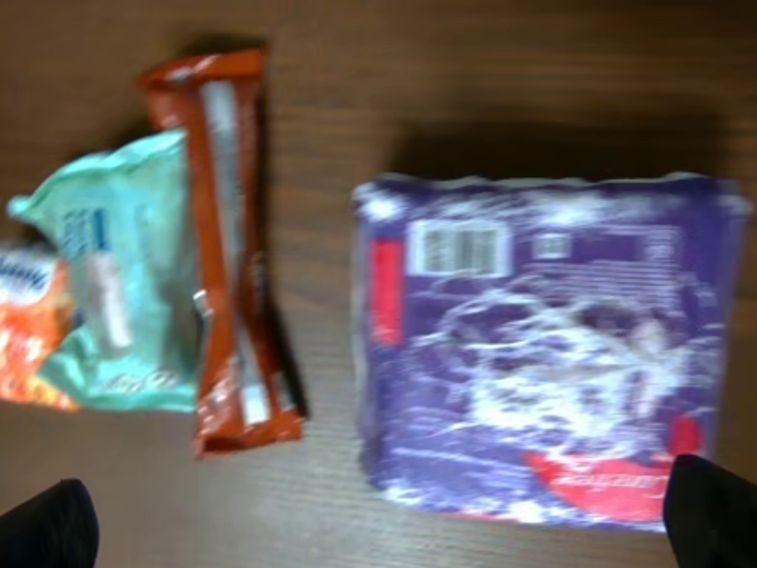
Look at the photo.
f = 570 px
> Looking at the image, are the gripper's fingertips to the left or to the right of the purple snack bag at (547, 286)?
left
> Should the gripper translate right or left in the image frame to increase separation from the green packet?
right
